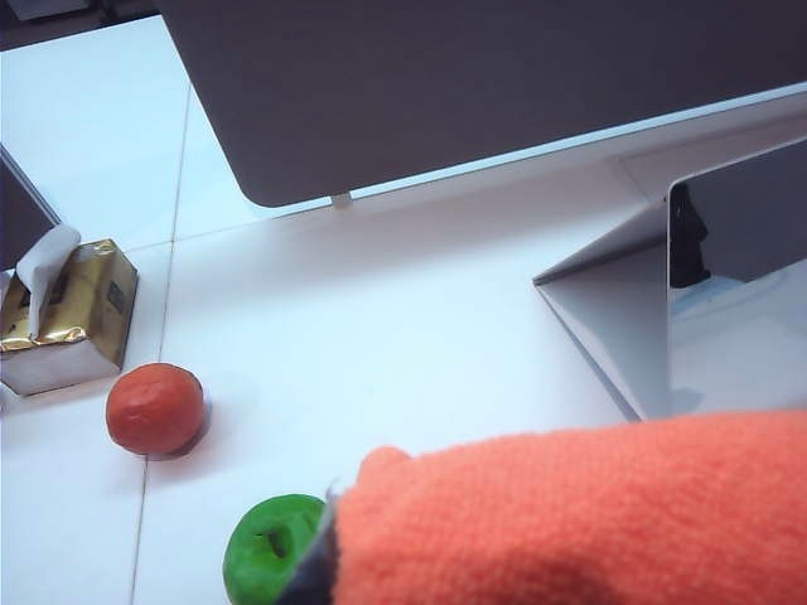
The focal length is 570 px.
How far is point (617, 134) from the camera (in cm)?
69.2
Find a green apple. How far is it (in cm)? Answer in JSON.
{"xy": [270, 541], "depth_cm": 35.7}
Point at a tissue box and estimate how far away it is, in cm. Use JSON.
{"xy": [80, 347], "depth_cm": 51.6}
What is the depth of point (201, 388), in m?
0.486
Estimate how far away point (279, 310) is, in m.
0.579
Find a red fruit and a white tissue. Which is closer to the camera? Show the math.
Red fruit: pixel (155, 403), depth ≈ 44.1 cm
White tissue: pixel (43, 261), depth ≈ 53.0 cm
Depths: 44.1 < 53.0
Closer: red fruit
